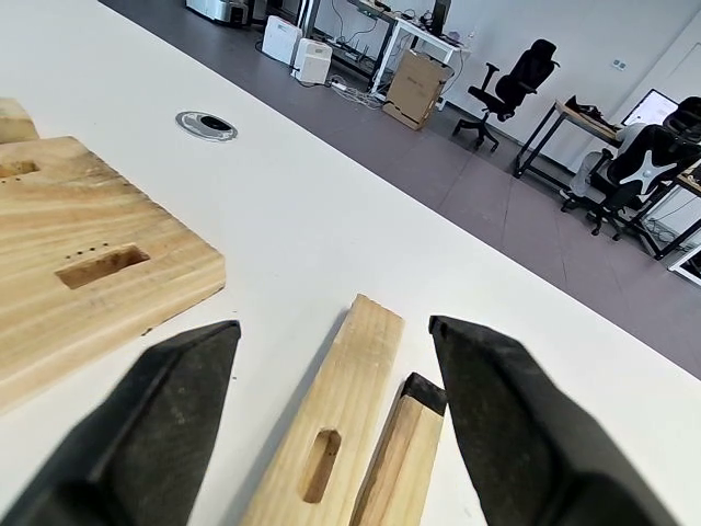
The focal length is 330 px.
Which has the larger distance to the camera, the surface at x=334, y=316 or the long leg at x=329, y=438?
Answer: The surface at x=334, y=316.
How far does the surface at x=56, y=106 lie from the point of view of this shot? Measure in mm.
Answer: 266 millimetres.
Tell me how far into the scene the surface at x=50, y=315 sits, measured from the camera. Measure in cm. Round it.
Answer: 13 centimetres.
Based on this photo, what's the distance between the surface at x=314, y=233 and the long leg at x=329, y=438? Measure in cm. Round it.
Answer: 18 centimetres.
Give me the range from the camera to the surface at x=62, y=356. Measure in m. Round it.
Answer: 0.13 metres.
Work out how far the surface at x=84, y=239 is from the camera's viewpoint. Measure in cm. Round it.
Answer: 16 centimetres.
